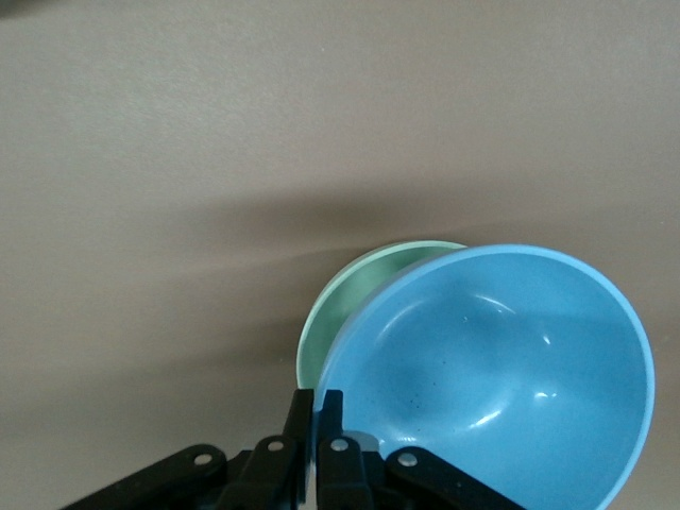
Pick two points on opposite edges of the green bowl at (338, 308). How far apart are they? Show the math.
True span ≈ 9.5 cm
Opposite edges: (297, 358), (423, 240)
Apparent span = √((423 - 297)² + (358 - 240)²) = 173 px
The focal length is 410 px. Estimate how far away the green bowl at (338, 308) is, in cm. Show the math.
Depth = focal length × true span / apparent span = 410 × 9.5 / 173 = 22.5 cm
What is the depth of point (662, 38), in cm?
24.8
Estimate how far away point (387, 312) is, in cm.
19.3
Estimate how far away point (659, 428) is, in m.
0.33
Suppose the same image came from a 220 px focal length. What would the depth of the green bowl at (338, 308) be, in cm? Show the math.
Depth = focal length × true span / apparent span = 220 × 9.5 / 173 = 12.1 cm
